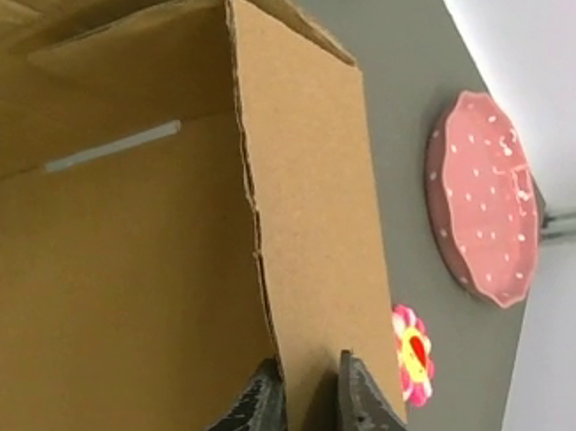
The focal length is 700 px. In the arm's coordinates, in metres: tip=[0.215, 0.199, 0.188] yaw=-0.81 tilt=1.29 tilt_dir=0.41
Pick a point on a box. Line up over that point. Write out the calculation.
Box: pixel (7, 317)
Spot straight below the gripper: (18, 393)
Offset right in the picture ≈ -0.003 m
Offset up in the picture ≈ 0.025 m
Picture right, in the arm's axes = (cos(yaw), sin(yaw)) = (cos(-0.81), sin(-0.81)) = (0.689, -0.724)
Picture up, in the arm's axes = (-sin(yaw), cos(yaw)) = (0.724, 0.689)
Move = offset right × picture right + offset up × picture up = -0.003 × (0.689, -0.724) + 0.025 × (0.724, 0.689) = (0.016, 0.019) m
Goal = tip + move = (0.215, 0.199) + (0.016, 0.019) = (0.231, 0.218) m
Distance to move = √(0.016² + 0.019²) = 0.025 m
Lined up to begin with (within 0.02 m)? 0.025 ≥ 0.02, so no
